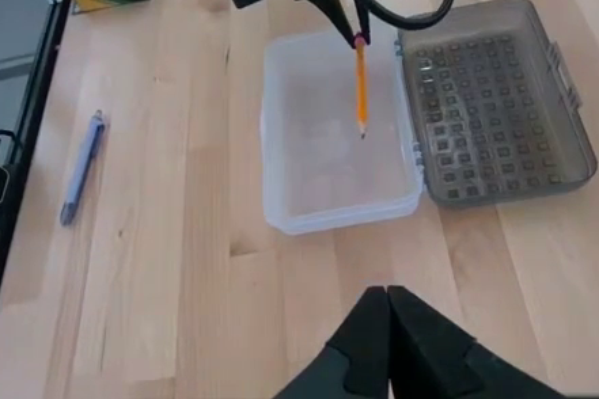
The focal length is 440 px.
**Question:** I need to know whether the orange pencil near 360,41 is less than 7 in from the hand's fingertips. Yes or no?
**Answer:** No

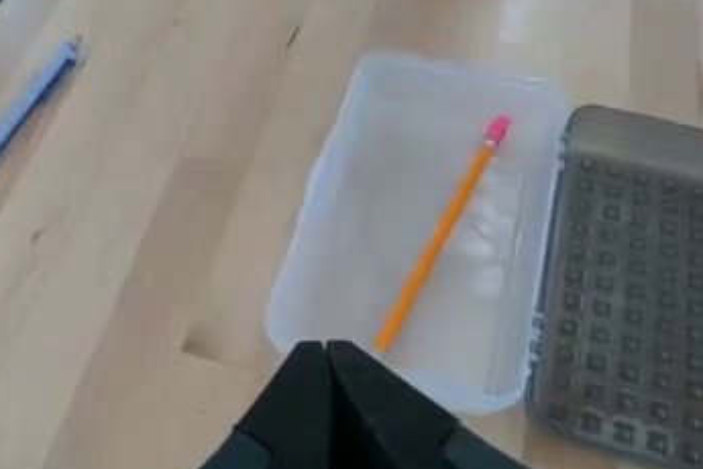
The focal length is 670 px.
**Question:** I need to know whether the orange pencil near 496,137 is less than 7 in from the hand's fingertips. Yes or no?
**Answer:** No

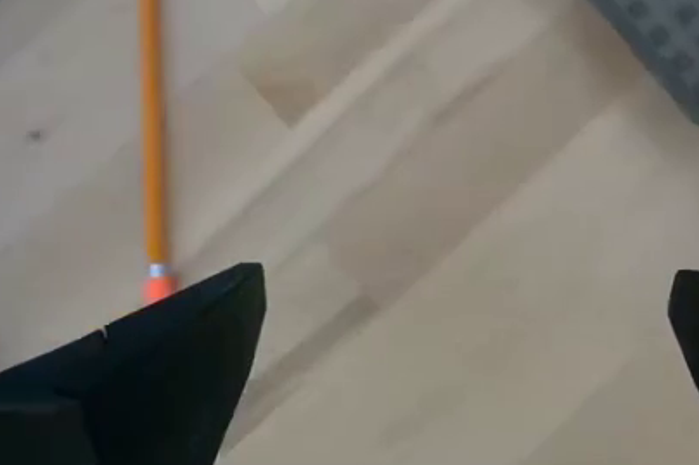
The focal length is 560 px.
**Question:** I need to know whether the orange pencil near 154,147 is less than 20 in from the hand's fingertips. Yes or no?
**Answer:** Yes

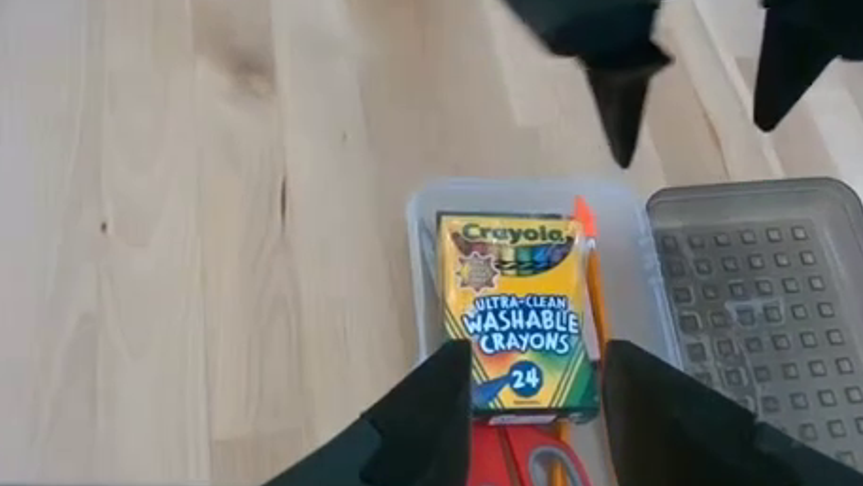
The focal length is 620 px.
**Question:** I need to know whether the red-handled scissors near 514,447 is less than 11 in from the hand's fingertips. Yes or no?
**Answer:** Yes

